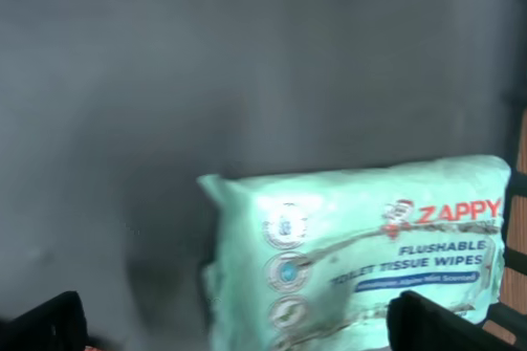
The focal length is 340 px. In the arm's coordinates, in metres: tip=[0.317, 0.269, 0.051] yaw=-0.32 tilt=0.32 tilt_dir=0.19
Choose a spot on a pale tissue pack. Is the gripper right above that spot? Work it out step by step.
Pale tissue pack: pixel (337, 239)
Spot straight below the gripper: (227, 283)
Offset right in the picture ≈ 0.034 m
Offset up in the picture ≈ 0.014 m
Picture right, in the arm's axes = (cos(yaw), sin(yaw)) = (cos(-0.32), sin(-0.32)) = (0.949, -0.315)
Picture up, in the arm's axes = (-sin(yaw), cos(yaw)) = (0.315, 0.949)
Move = offset right × picture right + offset up × picture up = 0.034 × (0.949, -0.315) + 0.014 × (0.315, 0.949) = (0.037, 0.003) m
New position = tip + move = (0.317, 0.269) + (0.037, 0.003) = (0.354, 0.272) m
Length of the move = √(0.037² + 0.003²) = 0.037 m
Lined up (within 0.02 m)? 0.037 ≥ 0.02, so no
